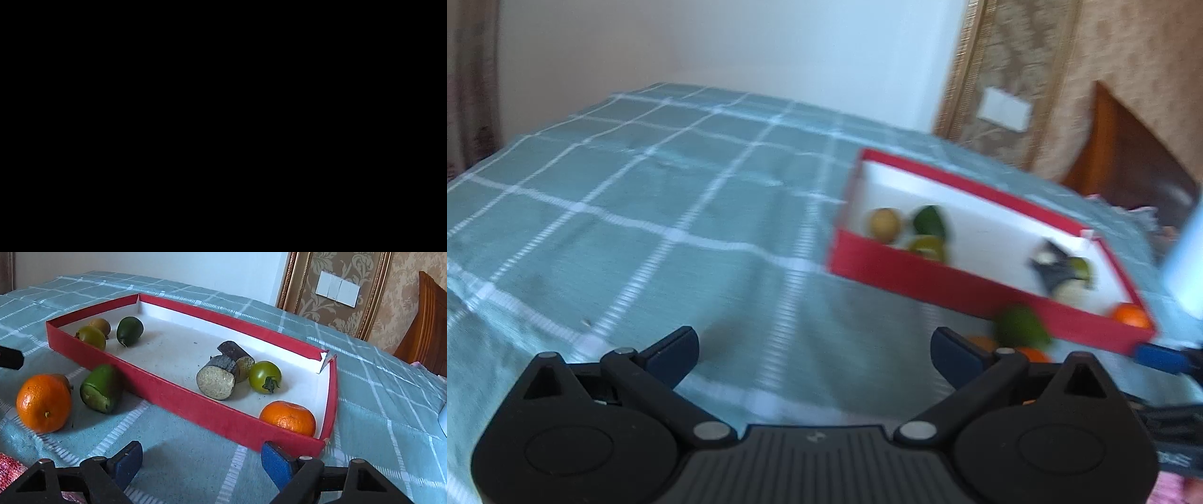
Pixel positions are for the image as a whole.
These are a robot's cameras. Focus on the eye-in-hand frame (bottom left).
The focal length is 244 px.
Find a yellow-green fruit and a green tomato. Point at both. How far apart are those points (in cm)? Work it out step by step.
Yellow-green fruit: pixel (92, 337), depth ~ 23.5 cm
Green tomato: pixel (265, 376), depth ~ 23.2 cm
Difference across the image ~ 18.2 cm
Depth difference = 23.5 - 23.2 = 0.3 cm
Straight-line distance = sqrt(difference across the image**2 + depth difference**2) = sqrt(18.2**2 + 0.3**2) = 18.2 cm
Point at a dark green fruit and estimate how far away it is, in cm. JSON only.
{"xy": [129, 330], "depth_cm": 27.5}
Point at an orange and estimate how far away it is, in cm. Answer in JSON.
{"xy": [287, 417], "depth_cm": 17.1}
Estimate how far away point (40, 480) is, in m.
0.07
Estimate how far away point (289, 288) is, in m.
0.75
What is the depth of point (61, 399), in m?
0.15
